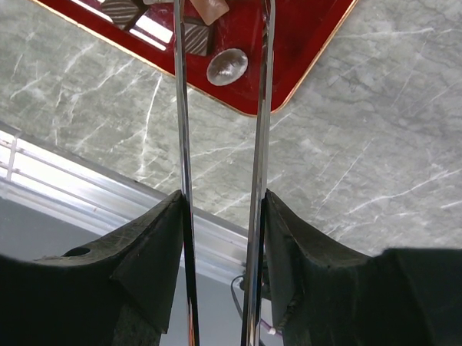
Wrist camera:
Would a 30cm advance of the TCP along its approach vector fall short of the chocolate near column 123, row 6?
No.

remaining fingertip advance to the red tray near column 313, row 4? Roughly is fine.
16cm.

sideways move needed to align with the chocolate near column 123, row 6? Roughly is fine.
Left by 8cm.

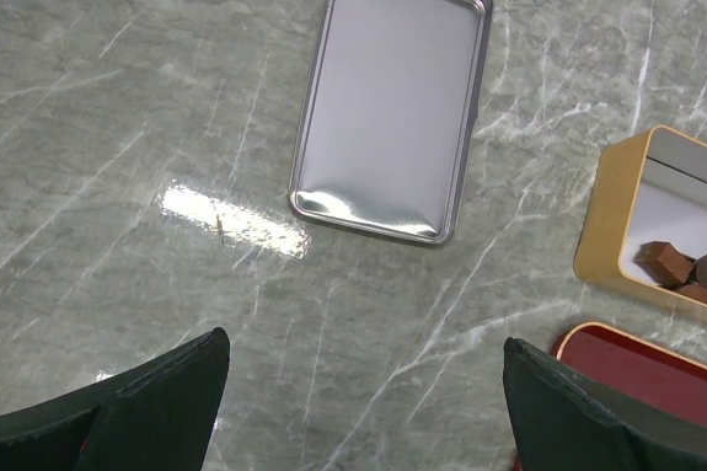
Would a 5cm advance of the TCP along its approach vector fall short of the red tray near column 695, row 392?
Yes.

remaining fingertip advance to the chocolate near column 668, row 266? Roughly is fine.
18cm.

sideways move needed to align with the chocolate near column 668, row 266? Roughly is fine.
Right by 23cm.

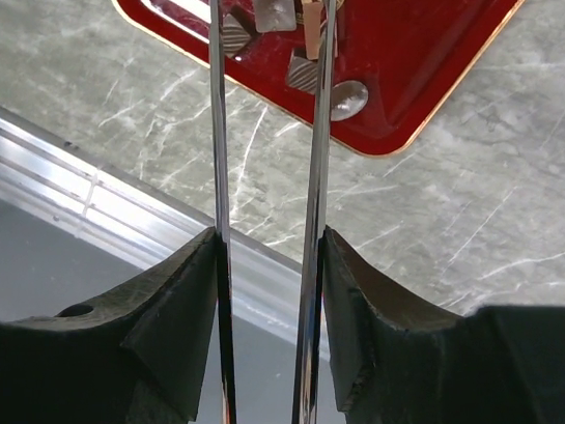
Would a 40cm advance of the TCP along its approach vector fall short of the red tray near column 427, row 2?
No.

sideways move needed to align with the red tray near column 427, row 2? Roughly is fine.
Right by 10cm.

